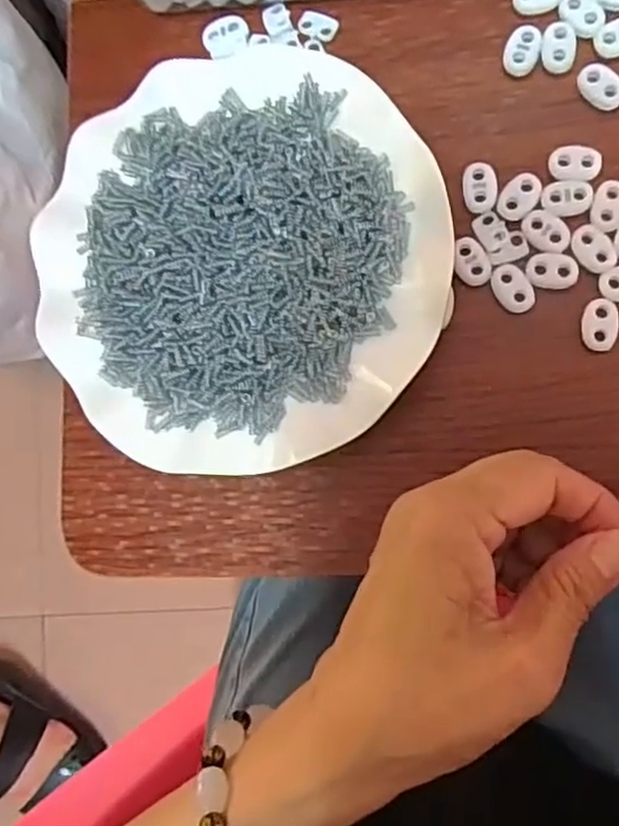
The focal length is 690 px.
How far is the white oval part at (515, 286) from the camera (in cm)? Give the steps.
Endpoints: (499, 265), (525, 312)
Actual span ≈ 2.4 cm
Span in pixels = sqrt((525 - 499)^2 + (312 - 265)^2) = 54 px
Distance from the camera = focal length * actual span / span in pixels = 690 * 2.4 / 54 = 30.7 cm
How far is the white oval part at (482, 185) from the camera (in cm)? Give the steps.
Endpoints: (479, 161), (479, 215)
Actual span ≈ 2.4 cm
Span in pixels = 215 - 161 = 54 px
Distance from the camera = focal length * actual span / span in pixels = 690 * 2.4 / 54 = 30.7 cm
